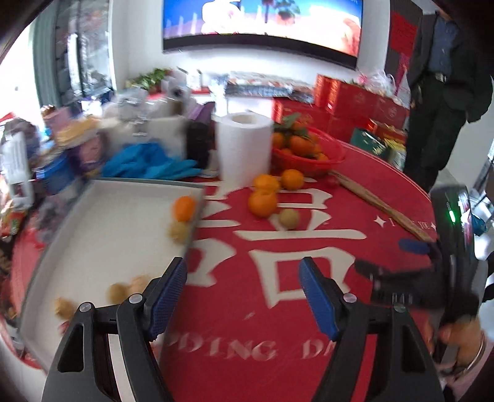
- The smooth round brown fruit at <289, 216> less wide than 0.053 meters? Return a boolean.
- true
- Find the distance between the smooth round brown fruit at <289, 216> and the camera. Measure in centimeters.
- around 22.8 centimeters
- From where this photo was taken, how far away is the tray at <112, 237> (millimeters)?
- around 210 millimeters
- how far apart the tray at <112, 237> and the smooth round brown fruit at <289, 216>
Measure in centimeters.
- around 23.5 centimeters
